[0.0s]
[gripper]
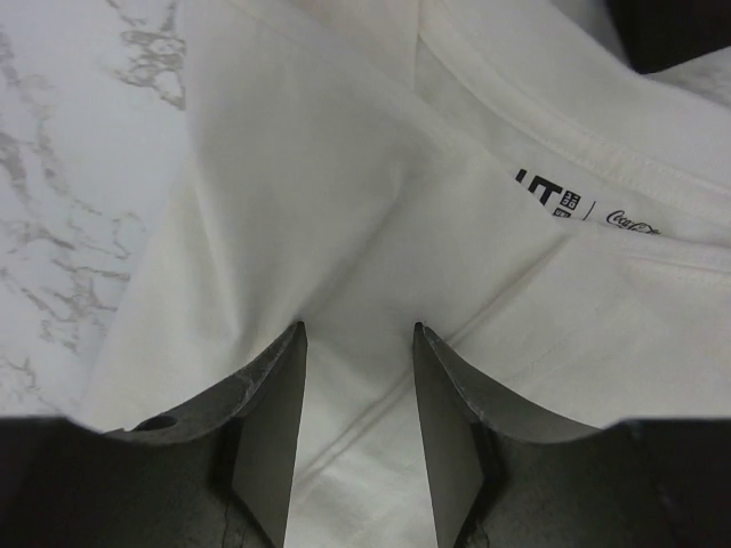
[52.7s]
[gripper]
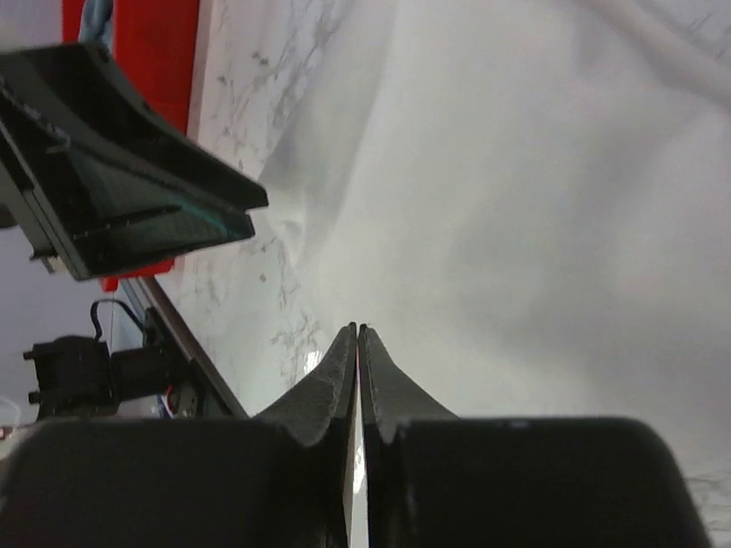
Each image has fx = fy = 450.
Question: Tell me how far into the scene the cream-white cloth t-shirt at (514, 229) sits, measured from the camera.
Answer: ~20.2 cm.

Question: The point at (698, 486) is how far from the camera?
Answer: ~15.6 cm.

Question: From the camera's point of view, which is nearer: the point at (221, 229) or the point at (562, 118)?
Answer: The point at (562, 118).

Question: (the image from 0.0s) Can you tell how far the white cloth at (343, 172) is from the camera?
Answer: ~14.8 cm.

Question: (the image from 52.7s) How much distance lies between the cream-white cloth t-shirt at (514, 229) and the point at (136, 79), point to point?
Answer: ~40.1 cm.

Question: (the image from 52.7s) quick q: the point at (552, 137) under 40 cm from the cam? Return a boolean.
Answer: True

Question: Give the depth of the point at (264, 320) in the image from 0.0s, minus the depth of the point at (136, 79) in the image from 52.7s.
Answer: -26.4 cm.

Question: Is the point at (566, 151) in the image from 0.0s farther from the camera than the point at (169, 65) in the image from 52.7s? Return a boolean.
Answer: False

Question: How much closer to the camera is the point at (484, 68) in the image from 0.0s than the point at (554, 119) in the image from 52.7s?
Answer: 4.8 cm.

